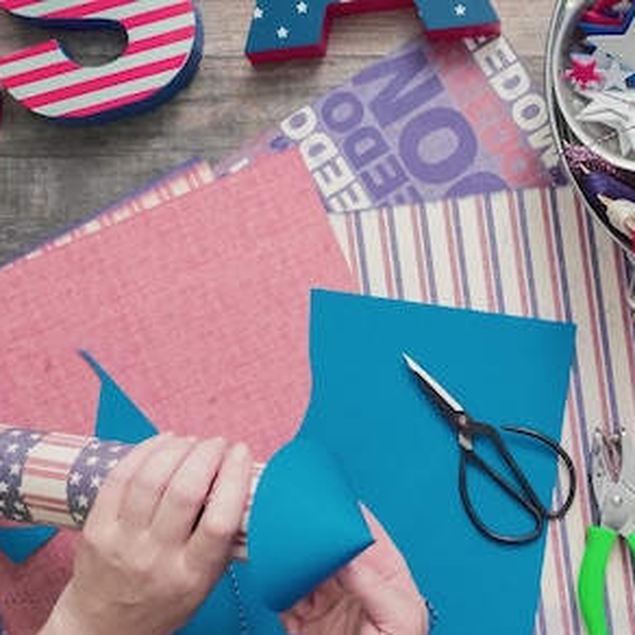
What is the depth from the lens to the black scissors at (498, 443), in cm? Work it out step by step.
Edge pixels: (410, 355), (486, 538)
True span parallel to the image plane ≈ 13.8 cm
Span in the image = √((486 − 410)² + (538 − 355)²) = 198 px
Focal length ≈ 1110 px
Depth = focal length × true span / span in the image = 1110 × 13.8 / 198 = 77.4 cm
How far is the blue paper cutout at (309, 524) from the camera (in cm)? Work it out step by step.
Edge pixels: (247, 572), (352, 488)
True span parallel to the image plane ≈ 6.9 cm
Span in the image = √((352 − 247)² + (572 − 488)²) = 134 px
Depth = focal length × true span / span in the image = 1110 × 6.9 / 134 = 57.2 cm
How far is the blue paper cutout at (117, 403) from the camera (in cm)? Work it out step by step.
Edge pixels: (79, 350), (153, 436)
True span parallel to the image plane ≈ 8.0 cm
Span in the image = √((153 − 79)² + (436 − 350)²) = 113 px
Depth = focal length × true span / span in the image = 1110 × 8.0 / 113 = 78.6 cm
